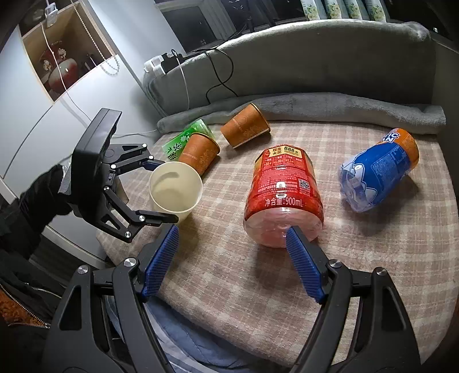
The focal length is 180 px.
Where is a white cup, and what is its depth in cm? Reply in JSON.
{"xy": [175, 184], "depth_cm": 26.0}
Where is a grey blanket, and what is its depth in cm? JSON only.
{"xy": [359, 106], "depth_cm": 23.8}
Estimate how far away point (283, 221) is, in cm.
15.0
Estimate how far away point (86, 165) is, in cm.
12.4
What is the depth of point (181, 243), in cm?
27.0
